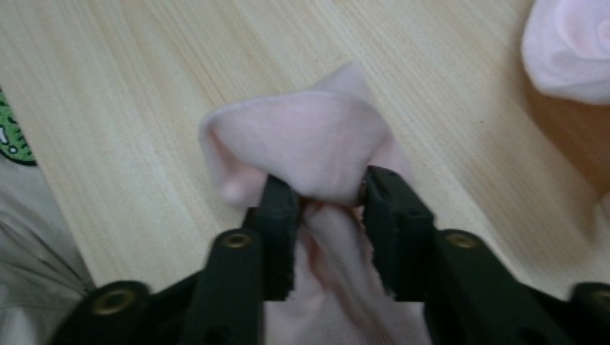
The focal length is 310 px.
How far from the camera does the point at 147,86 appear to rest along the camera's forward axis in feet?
0.44

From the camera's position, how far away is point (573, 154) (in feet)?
0.41

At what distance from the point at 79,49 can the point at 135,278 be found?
0.10 m

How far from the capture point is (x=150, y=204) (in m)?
0.12

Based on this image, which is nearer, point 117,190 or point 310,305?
point 310,305

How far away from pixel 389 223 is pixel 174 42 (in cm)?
12.4

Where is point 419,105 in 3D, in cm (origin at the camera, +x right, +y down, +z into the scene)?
(4.8, -2.8, 13.1)

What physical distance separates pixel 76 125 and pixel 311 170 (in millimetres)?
108

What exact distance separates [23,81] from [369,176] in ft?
0.51

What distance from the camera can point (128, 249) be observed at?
121 millimetres

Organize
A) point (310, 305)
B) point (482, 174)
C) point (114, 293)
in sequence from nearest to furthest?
point (114, 293), point (310, 305), point (482, 174)

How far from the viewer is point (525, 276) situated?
117mm

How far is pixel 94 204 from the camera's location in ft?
0.41

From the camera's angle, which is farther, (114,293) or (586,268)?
(586,268)

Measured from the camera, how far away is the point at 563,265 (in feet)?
0.38

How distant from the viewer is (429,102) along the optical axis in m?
0.13

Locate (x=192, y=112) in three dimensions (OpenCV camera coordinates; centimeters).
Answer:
(-4.8, -2.5, 13.3)
